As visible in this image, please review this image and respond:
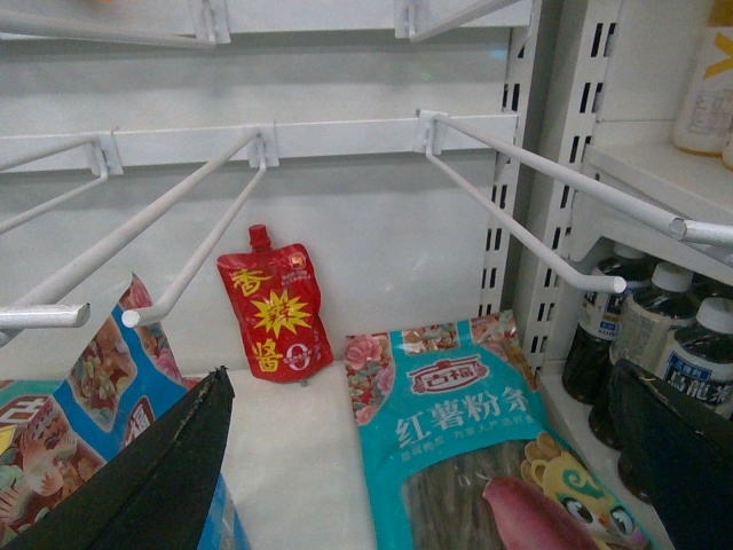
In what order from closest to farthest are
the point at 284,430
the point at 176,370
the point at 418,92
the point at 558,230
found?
1. the point at 176,370
2. the point at 418,92
3. the point at 284,430
4. the point at 558,230

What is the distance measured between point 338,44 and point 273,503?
0.39 m

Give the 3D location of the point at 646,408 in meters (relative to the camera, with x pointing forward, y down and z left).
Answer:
(0.088, 0.023, -0.052)

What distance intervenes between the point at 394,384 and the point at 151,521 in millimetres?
413

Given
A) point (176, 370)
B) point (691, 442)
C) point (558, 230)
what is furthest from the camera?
point (558, 230)

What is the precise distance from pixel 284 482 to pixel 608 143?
0.44m

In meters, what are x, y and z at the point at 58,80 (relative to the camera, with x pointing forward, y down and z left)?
(0.367, -0.166, 0.255)

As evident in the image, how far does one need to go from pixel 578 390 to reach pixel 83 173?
0.56 metres

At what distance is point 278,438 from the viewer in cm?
44.8

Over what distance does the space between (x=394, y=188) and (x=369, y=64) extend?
115 millimetres

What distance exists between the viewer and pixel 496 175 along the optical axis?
0.47 metres

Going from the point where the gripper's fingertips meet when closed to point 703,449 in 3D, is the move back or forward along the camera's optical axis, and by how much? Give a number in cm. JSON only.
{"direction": "back", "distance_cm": 2.5}

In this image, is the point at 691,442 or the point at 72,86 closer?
the point at 691,442

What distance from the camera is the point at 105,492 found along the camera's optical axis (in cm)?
6.6

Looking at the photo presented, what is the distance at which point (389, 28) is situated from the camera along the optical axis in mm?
360

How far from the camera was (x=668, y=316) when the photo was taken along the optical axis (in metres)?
0.40

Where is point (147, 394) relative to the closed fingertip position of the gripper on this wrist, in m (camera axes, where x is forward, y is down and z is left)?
(0.150, 0.036, 0.134)

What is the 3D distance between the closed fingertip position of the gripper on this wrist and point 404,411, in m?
0.34

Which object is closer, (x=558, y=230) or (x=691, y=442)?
(x=691, y=442)

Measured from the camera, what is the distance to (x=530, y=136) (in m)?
0.47

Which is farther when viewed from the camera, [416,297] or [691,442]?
[416,297]

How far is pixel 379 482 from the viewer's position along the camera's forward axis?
1.252 feet

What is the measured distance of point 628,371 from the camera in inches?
3.69

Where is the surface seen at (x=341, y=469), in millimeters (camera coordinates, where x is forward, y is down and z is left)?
(415, 165, 32)

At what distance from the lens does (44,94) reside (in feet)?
1.21

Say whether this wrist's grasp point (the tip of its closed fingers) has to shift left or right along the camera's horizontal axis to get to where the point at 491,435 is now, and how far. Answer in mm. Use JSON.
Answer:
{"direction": "right", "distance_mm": 86}

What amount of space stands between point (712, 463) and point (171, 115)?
42.5 centimetres
